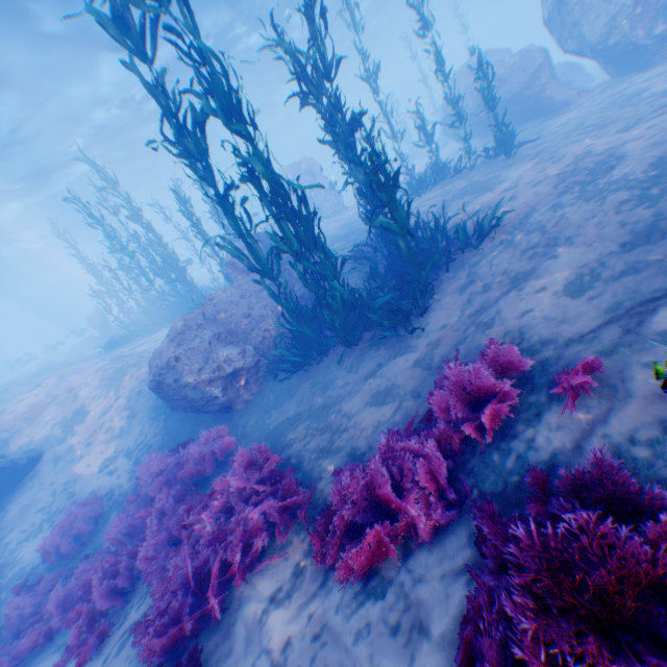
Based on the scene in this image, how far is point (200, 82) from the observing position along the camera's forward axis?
5.27m

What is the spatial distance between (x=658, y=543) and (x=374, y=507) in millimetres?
2232

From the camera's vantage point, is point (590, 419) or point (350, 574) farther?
point (350, 574)

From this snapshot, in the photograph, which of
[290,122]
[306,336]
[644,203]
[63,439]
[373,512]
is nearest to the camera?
[373,512]

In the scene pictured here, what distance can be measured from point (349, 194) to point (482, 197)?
3568 centimetres

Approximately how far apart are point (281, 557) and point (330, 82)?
8276 mm

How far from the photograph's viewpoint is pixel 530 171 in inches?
311

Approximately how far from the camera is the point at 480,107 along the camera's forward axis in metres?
15.4

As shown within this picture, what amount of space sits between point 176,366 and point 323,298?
14.5ft

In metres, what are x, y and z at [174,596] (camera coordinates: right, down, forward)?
(-1.77, 2.93, 3.71)

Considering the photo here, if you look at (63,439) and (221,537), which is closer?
(221,537)

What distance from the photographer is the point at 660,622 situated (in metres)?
1.47

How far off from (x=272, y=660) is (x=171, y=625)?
136cm

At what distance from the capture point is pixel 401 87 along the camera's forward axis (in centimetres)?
7675

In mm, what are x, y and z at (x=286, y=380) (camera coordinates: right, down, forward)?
(-1146, 1146, 8062)

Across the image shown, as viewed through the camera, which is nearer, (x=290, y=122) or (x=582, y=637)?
(x=582, y=637)

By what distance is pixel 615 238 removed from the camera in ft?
14.3

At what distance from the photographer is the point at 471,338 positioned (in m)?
4.84

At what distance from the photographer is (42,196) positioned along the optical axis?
28250 mm

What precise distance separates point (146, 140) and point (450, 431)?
35.9 m

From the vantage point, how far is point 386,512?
3.27m

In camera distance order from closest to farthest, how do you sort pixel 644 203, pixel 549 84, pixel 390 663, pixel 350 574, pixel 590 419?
pixel 390 663 → pixel 590 419 → pixel 350 574 → pixel 644 203 → pixel 549 84

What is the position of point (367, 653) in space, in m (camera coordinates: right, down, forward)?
(0.25, 2.35, 2.45)
